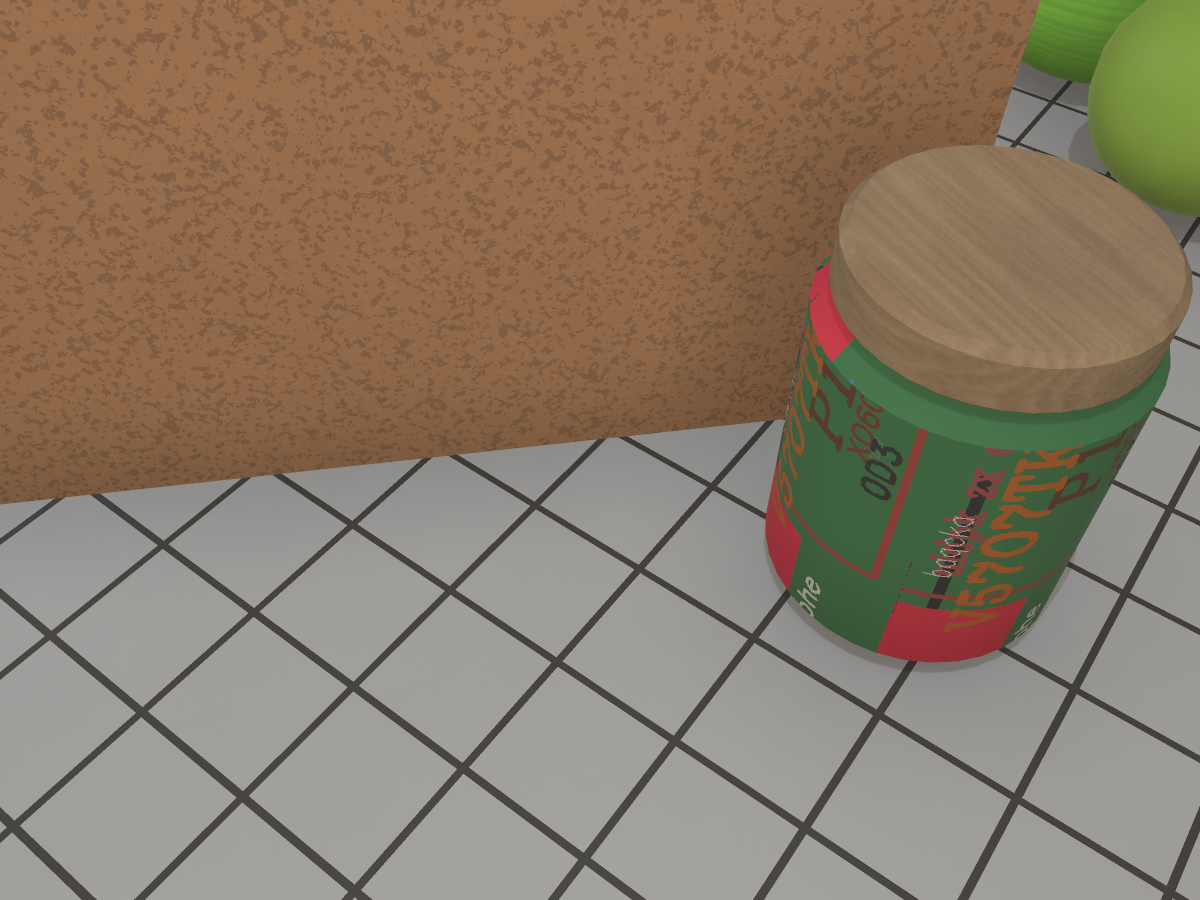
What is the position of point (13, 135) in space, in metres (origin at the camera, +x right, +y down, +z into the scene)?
(-0.113, -0.060, 0.221)

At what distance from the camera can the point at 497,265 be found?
26.3cm

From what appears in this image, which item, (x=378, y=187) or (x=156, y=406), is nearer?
(x=378, y=187)

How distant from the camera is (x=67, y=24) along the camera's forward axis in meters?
0.206

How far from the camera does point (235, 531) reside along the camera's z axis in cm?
29.2

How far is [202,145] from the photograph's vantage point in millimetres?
228

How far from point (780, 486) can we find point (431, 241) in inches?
3.81

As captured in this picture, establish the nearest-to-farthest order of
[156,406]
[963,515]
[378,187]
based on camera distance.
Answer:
[963,515]
[378,187]
[156,406]

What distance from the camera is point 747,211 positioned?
0.263 metres

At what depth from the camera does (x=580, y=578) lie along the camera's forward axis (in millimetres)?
283

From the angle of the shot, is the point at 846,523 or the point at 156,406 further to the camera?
the point at 156,406

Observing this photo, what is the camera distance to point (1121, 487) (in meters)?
0.305

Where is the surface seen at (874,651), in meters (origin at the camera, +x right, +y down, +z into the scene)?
(0.063, 0.046, 0.264)

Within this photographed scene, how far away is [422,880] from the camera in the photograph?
0.234m

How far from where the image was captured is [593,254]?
265 millimetres

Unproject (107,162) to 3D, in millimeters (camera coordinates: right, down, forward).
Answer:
(-98, -57, 228)

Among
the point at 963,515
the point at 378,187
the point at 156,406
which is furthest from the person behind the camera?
the point at 156,406

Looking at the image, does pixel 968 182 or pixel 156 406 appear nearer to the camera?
pixel 968 182

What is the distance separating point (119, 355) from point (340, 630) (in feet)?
0.269

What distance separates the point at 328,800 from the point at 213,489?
3.76 inches

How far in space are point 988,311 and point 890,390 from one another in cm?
2.3

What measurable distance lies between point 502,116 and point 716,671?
0.133 m

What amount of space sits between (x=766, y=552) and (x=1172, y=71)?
19.5cm
